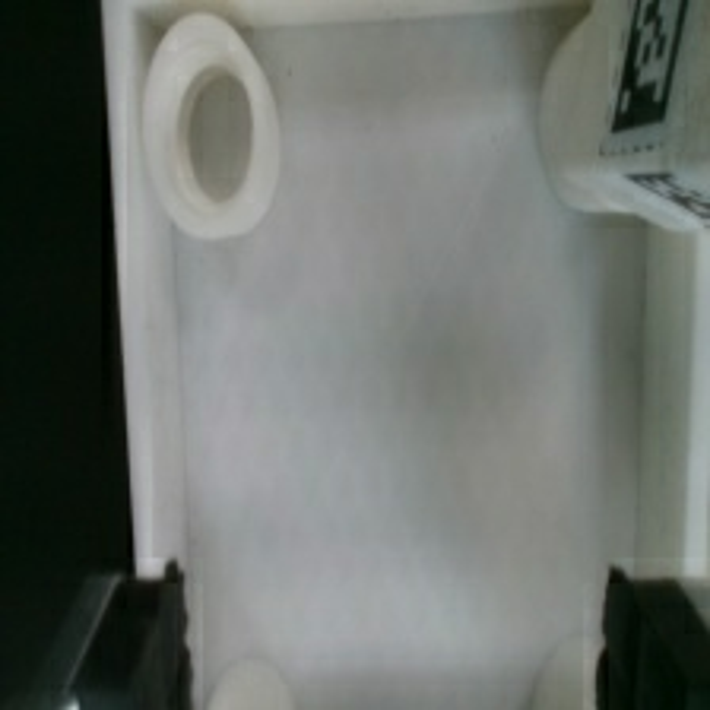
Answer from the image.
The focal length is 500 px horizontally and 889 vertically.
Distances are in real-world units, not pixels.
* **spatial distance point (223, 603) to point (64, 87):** 10.7 centimeters
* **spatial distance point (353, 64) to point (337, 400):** 6.1 centimeters
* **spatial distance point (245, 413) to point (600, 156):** 11.2 centimeters
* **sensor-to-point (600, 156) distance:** 11.6 centimeters
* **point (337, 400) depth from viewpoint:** 16.6 centimeters
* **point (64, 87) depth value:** 15.8 centimeters
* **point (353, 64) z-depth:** 15.6 centimeters
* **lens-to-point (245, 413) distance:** 16.6 centimeters
